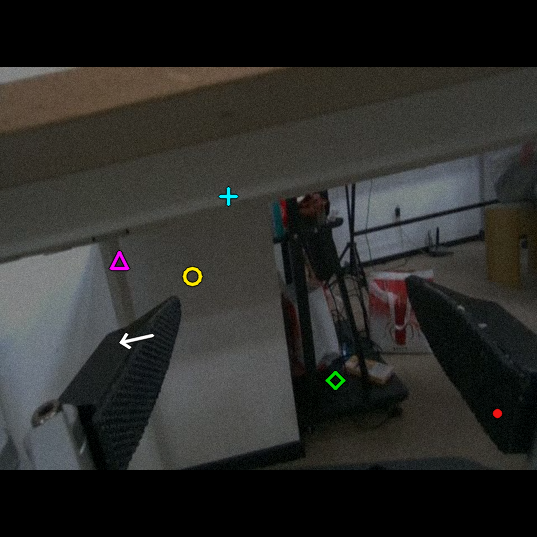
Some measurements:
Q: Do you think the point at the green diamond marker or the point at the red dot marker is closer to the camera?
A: the point at the red dot marker
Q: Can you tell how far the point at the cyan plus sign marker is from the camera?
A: 24.9 centimetres
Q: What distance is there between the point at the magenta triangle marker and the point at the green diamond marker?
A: 86.3 centimetres
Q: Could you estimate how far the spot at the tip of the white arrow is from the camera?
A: 8.6 centimetres
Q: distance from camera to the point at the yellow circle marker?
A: 83.2 centimetres
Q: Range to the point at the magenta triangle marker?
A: 74.0 centimetres
